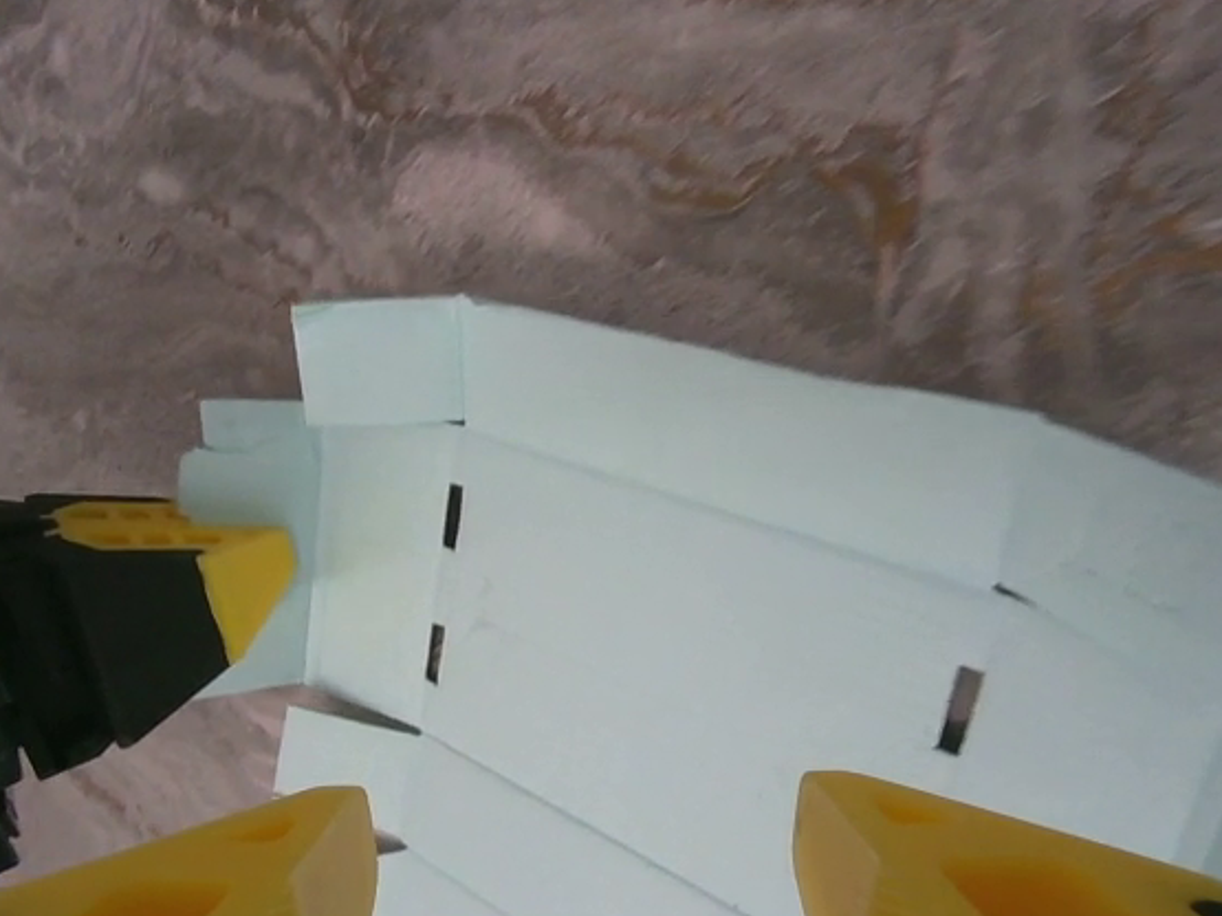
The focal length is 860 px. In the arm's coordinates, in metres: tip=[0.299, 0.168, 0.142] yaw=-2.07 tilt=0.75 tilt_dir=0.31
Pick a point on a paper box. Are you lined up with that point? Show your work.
Paper box: at (703, 602)
Where the gripper would land if it went straight down: (889, 661)
Gap right in the picture ≈ -0.047 m
Gap up in the picture ≈ 0.012 m
Picture right, in the arm's axes = (cos(yaw), sin(yaw)) = (cos(-2.07), sin(-2.07)) = (-0.479, -0.878)
Picture up, in the arm's axes = (-sin(yaw), cos(yaw)) = (0.878, -0.479)
Move = gap right × picture right + gap up × picture up = -0.047 × (-0.479, -0.878) + 0.012 × (0.878, -0.479) = (0.033, 0.036) m
Goal = tip + move = (0.299, 0.168) + (0.033, 0.036) = (0.332, 0.204) m
Length of the move = √(0.033² + 0.036²) = 0.049 m
Lined up (within 0.02 m)? 0.049 ≥ 0.02, so no
